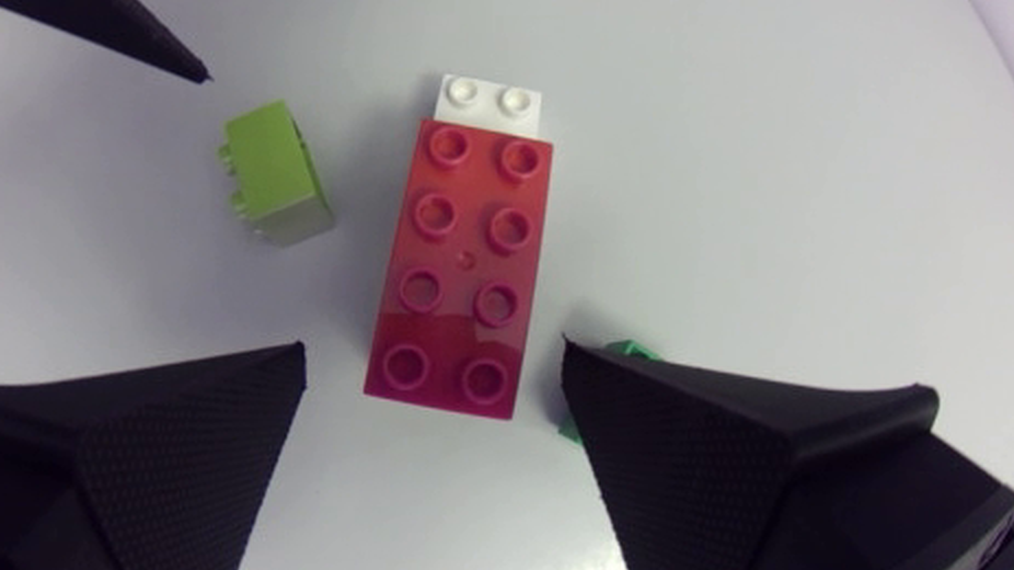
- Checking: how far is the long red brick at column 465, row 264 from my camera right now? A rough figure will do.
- 4 inches
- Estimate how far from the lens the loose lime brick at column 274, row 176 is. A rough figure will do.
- 5 inches
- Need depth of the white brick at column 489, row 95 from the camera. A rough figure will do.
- 6 inches
